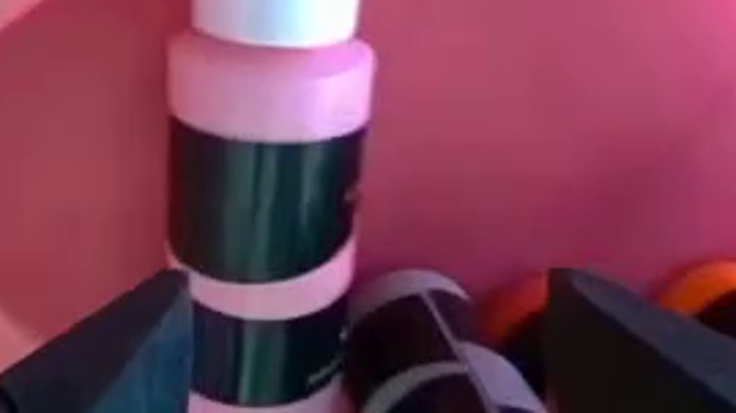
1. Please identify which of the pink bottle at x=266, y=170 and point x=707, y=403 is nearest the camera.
point x=707, y=403
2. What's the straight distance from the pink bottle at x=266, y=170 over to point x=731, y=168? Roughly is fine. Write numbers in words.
one hundred twenty-two millimetres
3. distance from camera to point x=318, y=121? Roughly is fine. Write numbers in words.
one hundred thirty-eight millimetres
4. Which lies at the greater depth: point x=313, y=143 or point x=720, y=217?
point x=720, y=217
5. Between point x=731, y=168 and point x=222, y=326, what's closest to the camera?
point x=222, y=326
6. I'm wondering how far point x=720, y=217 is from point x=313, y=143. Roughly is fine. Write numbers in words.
one hundred nineteen millimetres
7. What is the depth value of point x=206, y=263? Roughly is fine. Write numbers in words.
one hundred forty-seven millimetres
